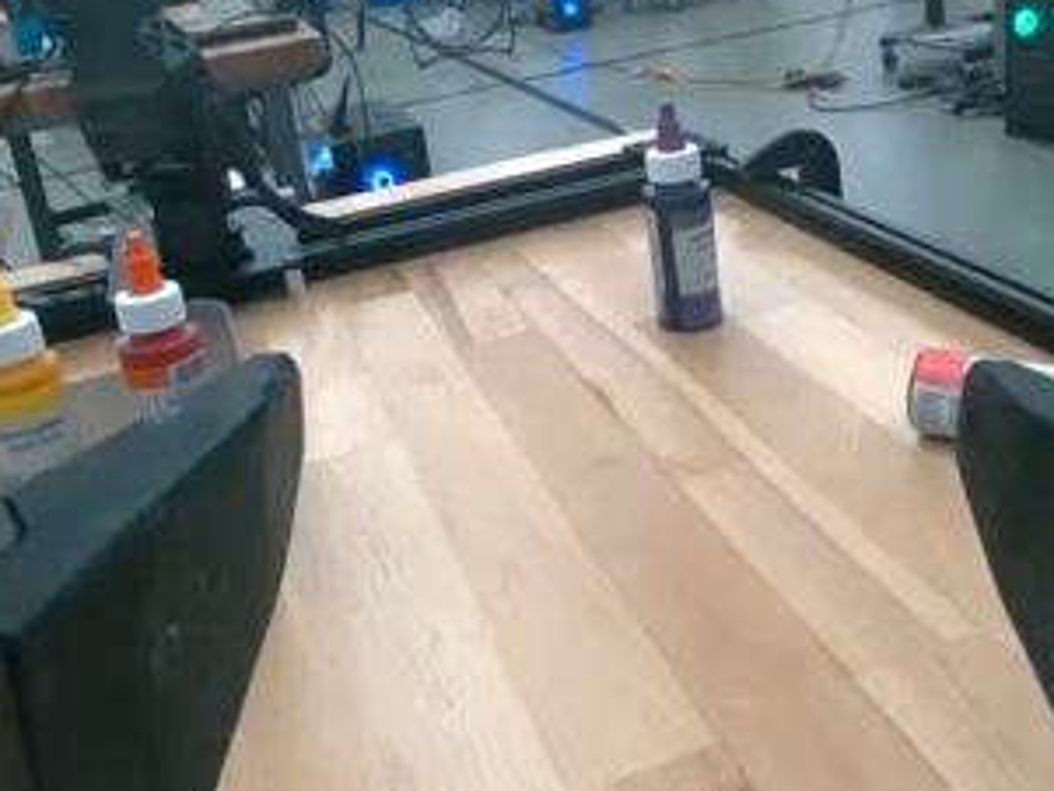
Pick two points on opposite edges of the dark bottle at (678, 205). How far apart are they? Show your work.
True size ≈ 12.0 cm
Edge pixels: (669, 105), (691, 332)
Apparent size = sqrt((691 - 669)^2 + (332 - 105)^2) = 228 px
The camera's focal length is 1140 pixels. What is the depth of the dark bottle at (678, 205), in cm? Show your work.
Depth = focal length * true size / apparent size = 1140 * 12.0 / 228 = 60.0 cm
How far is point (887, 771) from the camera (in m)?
0.31
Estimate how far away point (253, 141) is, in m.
0.78
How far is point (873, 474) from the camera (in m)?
0.45
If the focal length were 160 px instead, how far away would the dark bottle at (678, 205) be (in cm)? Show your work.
Depth = focal length * true size / apparent size = 160 * 12.0 / 228 = 8.4 cm
